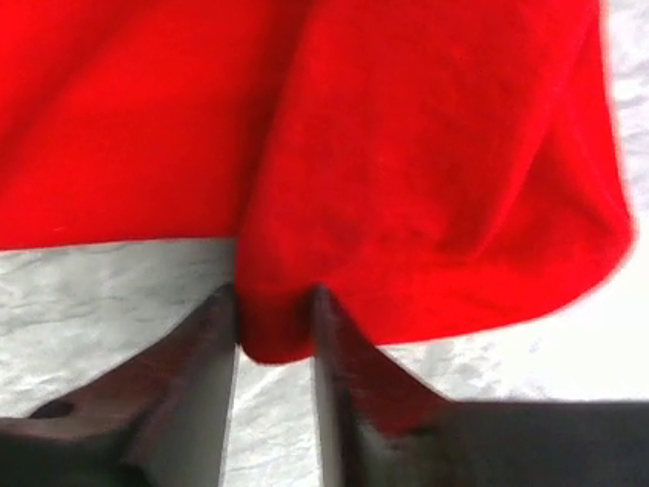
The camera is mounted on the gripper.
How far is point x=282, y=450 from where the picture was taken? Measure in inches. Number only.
7.7
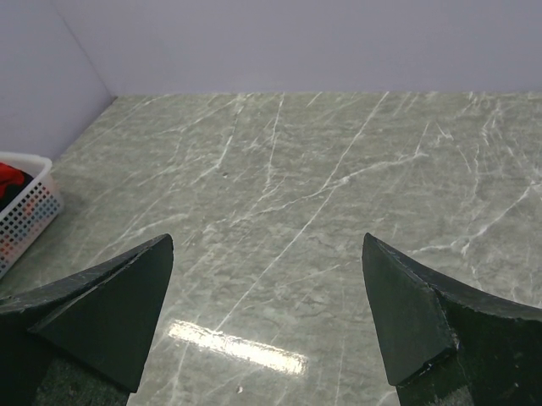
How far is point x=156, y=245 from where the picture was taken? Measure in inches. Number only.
5.1
